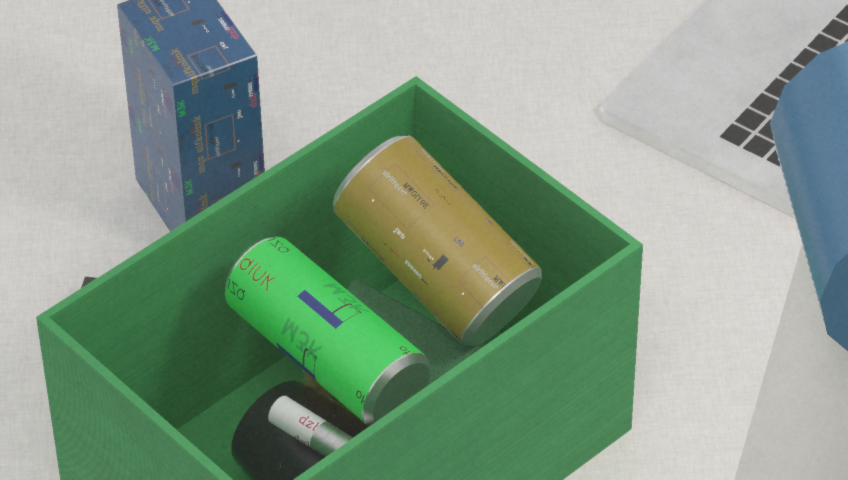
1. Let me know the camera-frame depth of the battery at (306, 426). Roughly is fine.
Roughly 180 cm
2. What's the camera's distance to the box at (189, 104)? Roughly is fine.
Roughly 194 cm
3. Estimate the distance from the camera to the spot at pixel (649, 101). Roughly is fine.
Roughly 213 cm
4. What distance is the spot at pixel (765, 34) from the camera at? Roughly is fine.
Roughly 218 cm
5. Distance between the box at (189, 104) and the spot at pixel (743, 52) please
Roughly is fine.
Roughly 44 cm
